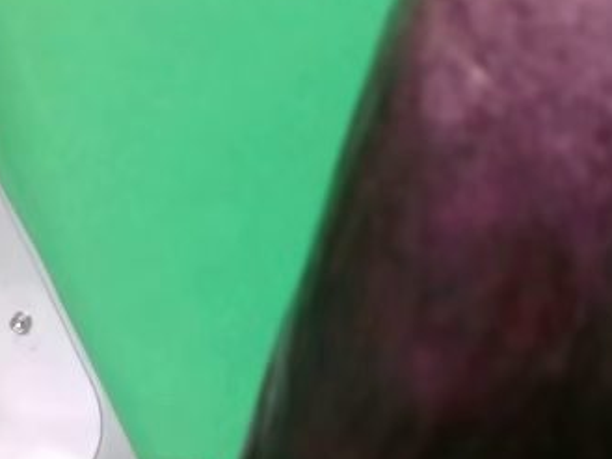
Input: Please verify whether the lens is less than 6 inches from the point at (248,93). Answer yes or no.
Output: no
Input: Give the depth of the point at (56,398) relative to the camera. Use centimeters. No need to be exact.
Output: Its depth is about 50 centimeters.
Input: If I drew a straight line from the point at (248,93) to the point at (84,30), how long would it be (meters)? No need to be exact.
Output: Approximately 0.04 meters.
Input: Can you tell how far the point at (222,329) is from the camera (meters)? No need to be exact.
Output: About 0.29 meters.
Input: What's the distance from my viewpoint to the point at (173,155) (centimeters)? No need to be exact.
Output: The camera is 28 centimeters from the point at (173,155).
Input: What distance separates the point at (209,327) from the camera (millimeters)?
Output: 294 millimeters, roughly.
